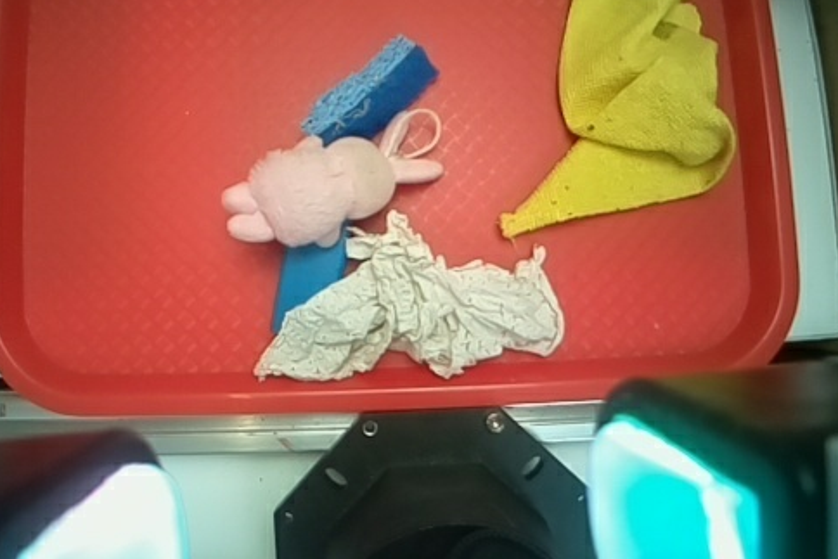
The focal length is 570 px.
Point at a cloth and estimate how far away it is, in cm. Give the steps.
Pixel: (636, 73)
Edges: (560, 86), (733, 129)
Apparent size = √((733 - 560)² + (129 - 86)²) = 178 px
Actual size ≈ 8.3 cm
Depth = focal length × actual size / apparent size = 570 × 8.3 / 178 = 26.6 cm
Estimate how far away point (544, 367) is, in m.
0.277
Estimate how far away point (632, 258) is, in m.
0.289
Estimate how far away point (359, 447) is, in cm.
26.6
